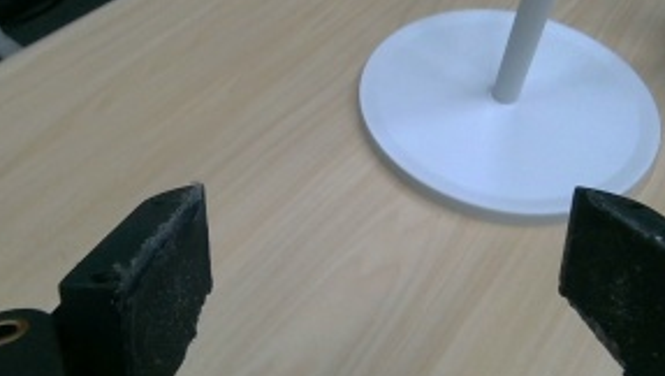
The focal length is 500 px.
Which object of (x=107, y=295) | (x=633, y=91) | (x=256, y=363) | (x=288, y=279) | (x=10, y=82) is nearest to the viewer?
(x=107, y=295)

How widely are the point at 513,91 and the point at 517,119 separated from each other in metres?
0.02

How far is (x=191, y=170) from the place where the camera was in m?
0.34

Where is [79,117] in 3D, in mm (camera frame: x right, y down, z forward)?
(-186, -52, 373)

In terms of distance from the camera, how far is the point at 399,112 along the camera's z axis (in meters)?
0.35

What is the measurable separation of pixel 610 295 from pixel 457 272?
20.3 cm

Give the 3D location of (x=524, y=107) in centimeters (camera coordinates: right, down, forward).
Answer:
(13.6, -5.6, 35.1)

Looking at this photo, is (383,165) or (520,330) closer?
(520,330)

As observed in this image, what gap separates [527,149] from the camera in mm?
326

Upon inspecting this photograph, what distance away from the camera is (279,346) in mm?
262

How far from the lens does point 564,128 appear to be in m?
0.34

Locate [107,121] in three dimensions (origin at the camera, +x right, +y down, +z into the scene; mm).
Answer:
(-163, -48, 369)

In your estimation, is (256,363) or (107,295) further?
(256,363)

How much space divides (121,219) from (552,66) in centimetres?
32.4

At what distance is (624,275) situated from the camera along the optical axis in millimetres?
82

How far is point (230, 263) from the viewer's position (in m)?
0.29

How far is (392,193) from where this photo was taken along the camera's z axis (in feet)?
1.05

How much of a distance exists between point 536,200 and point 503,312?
2.87 inches

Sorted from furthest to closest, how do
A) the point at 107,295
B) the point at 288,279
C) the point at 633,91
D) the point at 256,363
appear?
the point at 633,91, the point at 288,279, the point at 256,363, the point at 107,295

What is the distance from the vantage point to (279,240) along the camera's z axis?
301 millimetres

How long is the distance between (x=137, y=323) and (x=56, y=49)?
1.415 feet

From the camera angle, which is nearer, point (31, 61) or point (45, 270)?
point (45, 270)

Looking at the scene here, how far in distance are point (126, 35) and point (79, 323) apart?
422mm
